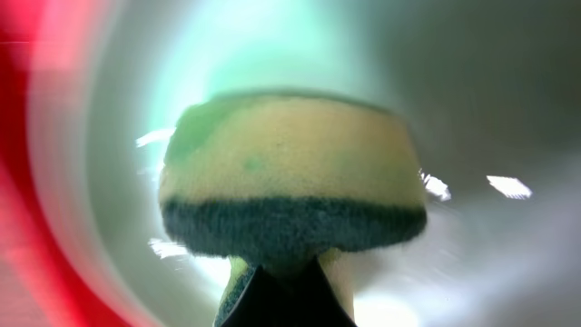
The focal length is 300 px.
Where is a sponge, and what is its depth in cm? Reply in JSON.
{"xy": [291, 187], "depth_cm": 7.5}
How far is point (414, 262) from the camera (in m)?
0.10
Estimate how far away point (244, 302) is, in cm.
6.3
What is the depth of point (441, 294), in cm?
11.3
